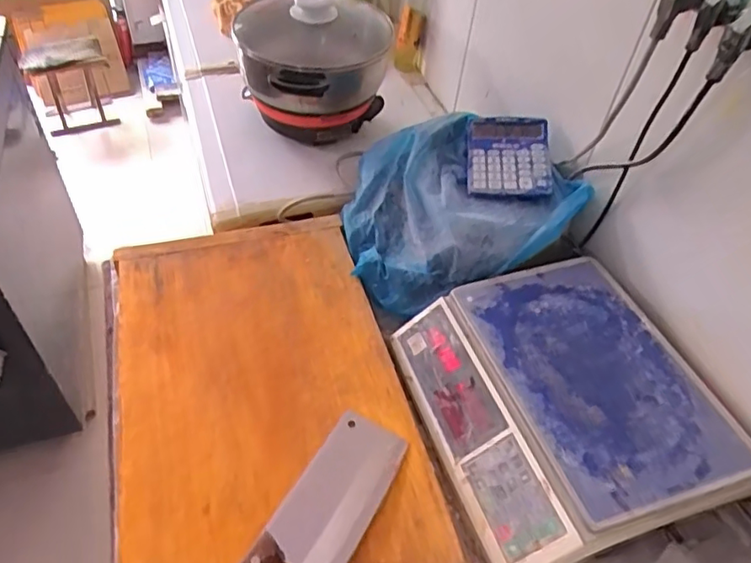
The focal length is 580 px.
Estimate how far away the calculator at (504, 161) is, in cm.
86.4
